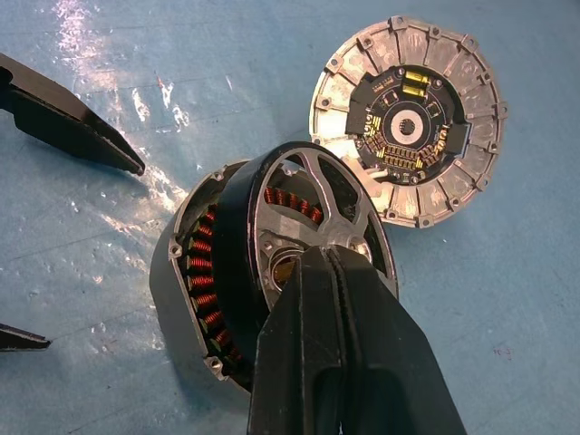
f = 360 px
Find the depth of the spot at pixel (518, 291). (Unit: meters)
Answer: 0.209
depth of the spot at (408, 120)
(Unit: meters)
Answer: 0.176
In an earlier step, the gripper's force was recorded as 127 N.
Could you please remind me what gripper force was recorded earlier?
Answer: The gripper force recorded earlier was 127 N.
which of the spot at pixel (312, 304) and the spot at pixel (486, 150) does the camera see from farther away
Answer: spot at pixel (486, 150)
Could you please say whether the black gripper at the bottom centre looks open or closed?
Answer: Closed, or nearly so.
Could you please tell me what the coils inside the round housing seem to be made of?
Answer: The coils seem to be made of copper-coloured metal wire.
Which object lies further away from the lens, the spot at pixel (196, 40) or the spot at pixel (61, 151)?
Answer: spot at pixel (196, 40)
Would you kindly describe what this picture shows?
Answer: A partly taken-apart electric motor sits on a shiny blue surface beside a round metal cover holding a circuit board, with black gripper fingers reaching in from the bottom and more black tips at the left.
